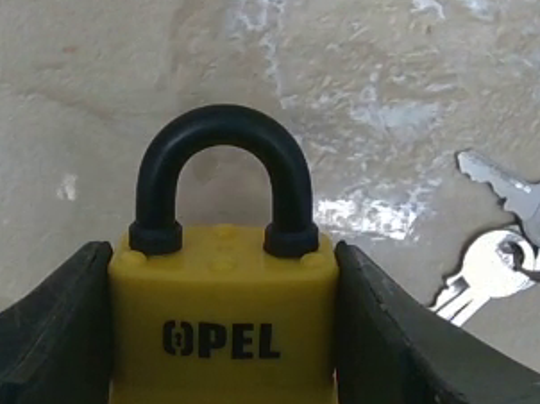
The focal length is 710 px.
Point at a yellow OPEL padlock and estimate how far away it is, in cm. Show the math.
Location: (224, 308)
Opposite edges: (109, 272), (337, 272)
Apparent size = 337 − 109 = 228 px
True size ≈ 4.1 cm
Depth = focal length × true size ÷ apparent size = 710 × 4.1 ÷ 228 = 12.8 cm
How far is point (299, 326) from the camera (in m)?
0.128
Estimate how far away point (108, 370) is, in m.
0.127
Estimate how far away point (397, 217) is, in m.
0.183
